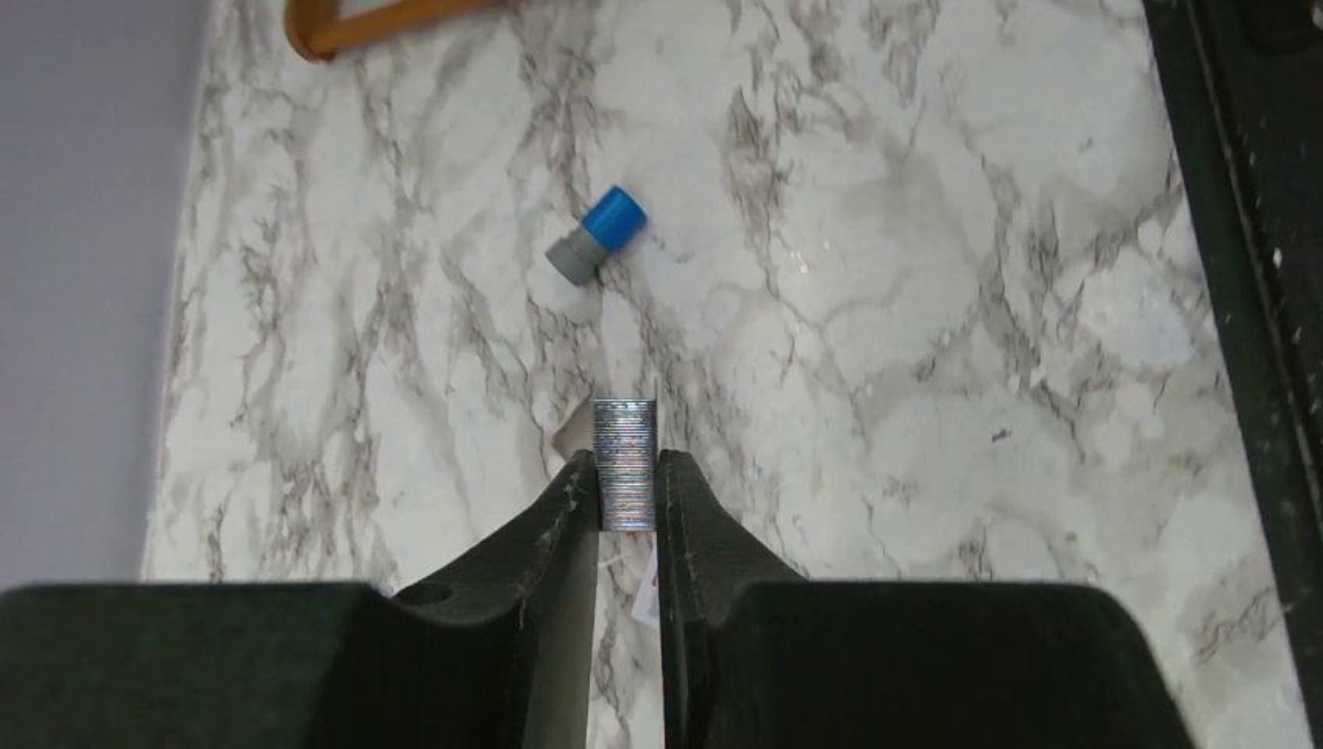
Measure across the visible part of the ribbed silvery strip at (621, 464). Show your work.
Physical size ≈ 1.1 cm
Edges: (596, 464), (654, 464)
Size in the image = 654 - 596 = 58 px
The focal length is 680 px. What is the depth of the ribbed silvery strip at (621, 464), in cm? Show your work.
Depth = focal length × physical size / size in the image = 680 × 1.1 / 58 = 12.9 cm
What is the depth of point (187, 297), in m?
0.565
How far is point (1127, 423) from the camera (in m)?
0.302
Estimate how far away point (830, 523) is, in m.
0.341
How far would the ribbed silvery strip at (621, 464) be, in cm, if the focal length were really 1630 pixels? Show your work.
Depth = focal length × physical size / size in the image = 1630 × 1.1 / 58 = 30.9 cm
